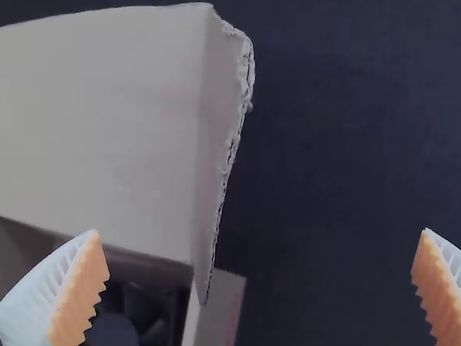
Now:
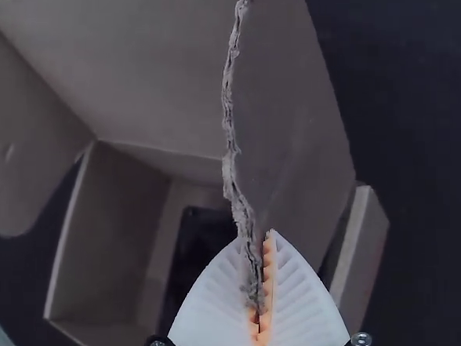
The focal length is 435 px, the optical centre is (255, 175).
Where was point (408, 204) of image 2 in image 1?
[264, 262]
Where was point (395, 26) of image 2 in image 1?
[256, 87]
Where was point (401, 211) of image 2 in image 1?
[258, 269]
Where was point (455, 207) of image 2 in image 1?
[310, 263]
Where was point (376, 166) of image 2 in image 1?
[233, 228]
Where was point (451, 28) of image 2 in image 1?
[314, 86]
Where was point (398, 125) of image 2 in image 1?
[254, 187]
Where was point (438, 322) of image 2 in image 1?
out of view
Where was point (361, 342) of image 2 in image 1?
on the gripper
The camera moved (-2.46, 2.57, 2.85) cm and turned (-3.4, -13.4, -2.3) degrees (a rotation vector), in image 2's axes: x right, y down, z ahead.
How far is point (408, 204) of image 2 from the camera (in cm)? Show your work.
Same point in image 1: (264, 262)
Lens distortion: too large to triangulate
Estimated depth ≈ 25.8 cm
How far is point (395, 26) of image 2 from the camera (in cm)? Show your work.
Same point in image 1: (256, 87)
Lens distortion: too large to triangulate
Estimated depth ≈ 29.4 cm
